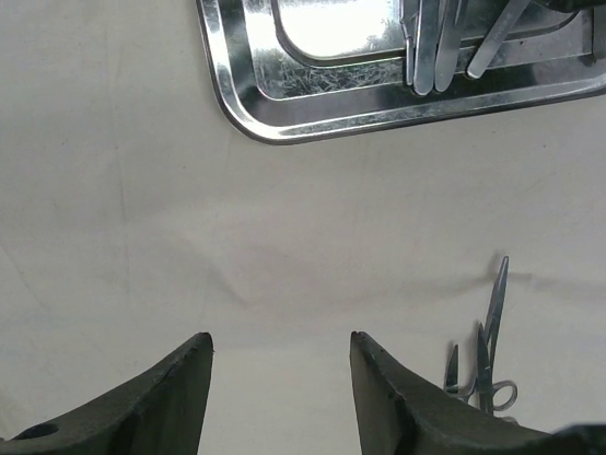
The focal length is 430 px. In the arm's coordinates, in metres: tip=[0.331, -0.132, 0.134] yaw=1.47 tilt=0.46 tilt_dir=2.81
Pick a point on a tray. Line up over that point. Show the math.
Tray: at (306, 70)
Going straight down, the gripper lands at: (267, 232)
Error right in the picture: about 0.021 m
Error up in the picture: about 0.089 m
Picture right, in the arm's axes = (cos(yaw), sin(yaw)) = (cos(1.47), sin(1.47)) = (0.101, 0.995)
Picture up, in the arm's axes = (-sin(yaw), cos(yaw)) = (-0.995, 0.101)
Move = error right * picture right + error up * picture up = 0.021 * (0.101, 0.995) + 0.089 * (-0.995, 0.101) = (-0.086, 0.030) m
New position = tip + move = (0.331, -0.132) + (-0.086, 0.030) = (0.245, -0.102) m
Distance to move = sqrt((-0.086)^2 + 0.030^2) = 0.091 m
Lined up already (within 0.02 m)? 0.091 >= 0.02, so no
